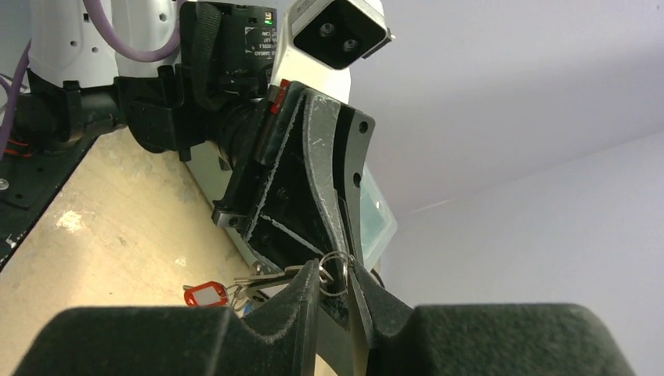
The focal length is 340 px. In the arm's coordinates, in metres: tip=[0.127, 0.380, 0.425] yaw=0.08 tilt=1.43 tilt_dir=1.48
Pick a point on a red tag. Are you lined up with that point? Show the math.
Red tag: at (206, 295)
Spot straight below the gripper: (49, 337)
Offset right in the picture ≈ 0.035 m
Offset up in the picture ≈ 0.014 m
Picture right, in the arm's axes = (cos(yaw), sin(yaw)) = (cos(0.08), sin(0.08)) = (0.997, 0.080)
Picture up, in the arm's axes = (-sin(yaw), cos(yaw)) = (-0.080, 0.997)
Move = offset right × picture right + offset up × picture up = 0.035 × (0.997, 0.080) + 0.014 × (-0.080, 0.997) = (0.034, 0.017) m
Goal = tip + move = (0.127, 0.380) + (0.034, 0.017) = (0.161, 0.397) m
Distance to move = √(0.034² + 0.017²) = 0.038 m
Lined up (within 0.02 m)? 0.038 ≥ 0.02, so no
